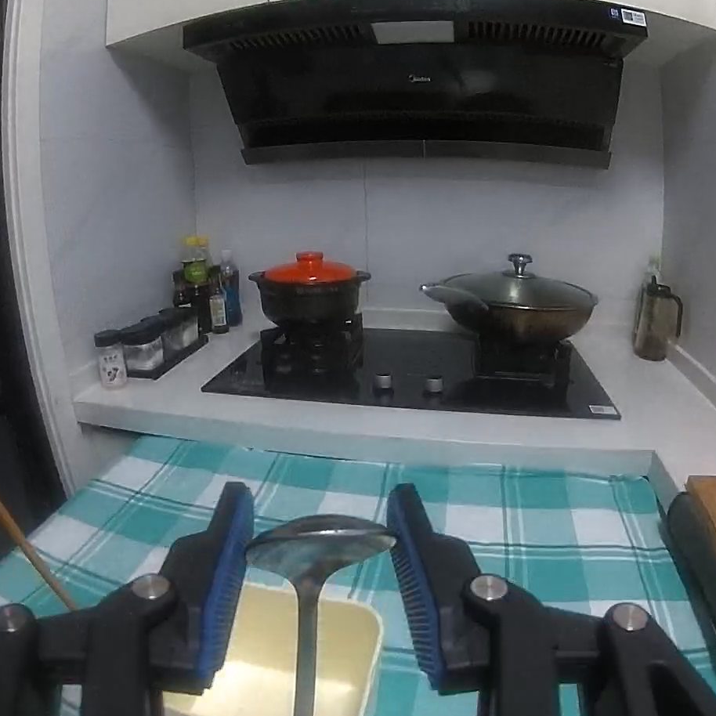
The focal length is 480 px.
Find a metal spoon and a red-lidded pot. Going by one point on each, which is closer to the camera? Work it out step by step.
Metal spoon: at (310, 548), depth: about 10.8 cm
Red-lidded pot: at (315, 290), depth: about 91.2 cm
Compare the depths: 10.8 < 91.2
Closer: metal spoon
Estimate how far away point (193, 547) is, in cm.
8.8
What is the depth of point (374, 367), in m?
0.943
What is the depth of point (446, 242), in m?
1.141
